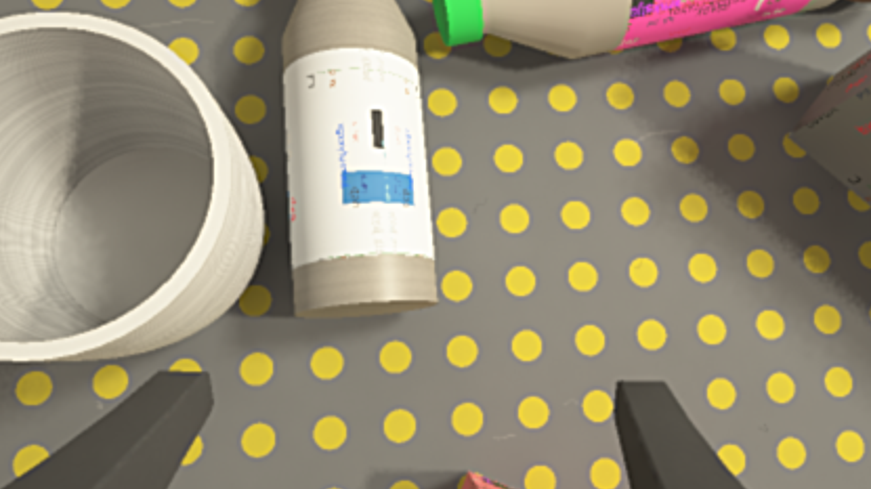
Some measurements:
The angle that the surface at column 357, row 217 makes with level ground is 0°.
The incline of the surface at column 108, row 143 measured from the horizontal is 76°.
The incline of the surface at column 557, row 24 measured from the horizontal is 68°.
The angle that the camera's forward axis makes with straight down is 11°.
